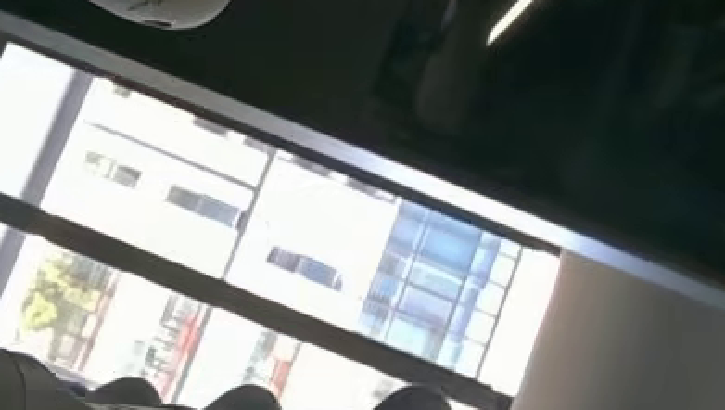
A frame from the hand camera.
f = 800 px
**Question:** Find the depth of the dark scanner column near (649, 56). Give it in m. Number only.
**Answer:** 0.338

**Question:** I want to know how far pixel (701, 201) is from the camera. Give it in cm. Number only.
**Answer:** 33.7

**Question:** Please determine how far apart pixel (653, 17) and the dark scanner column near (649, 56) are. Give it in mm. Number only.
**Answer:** 16

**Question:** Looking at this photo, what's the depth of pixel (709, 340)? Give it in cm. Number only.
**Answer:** 217.2

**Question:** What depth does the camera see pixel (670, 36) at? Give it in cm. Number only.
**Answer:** 33.9

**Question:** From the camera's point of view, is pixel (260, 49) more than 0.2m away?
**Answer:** yep

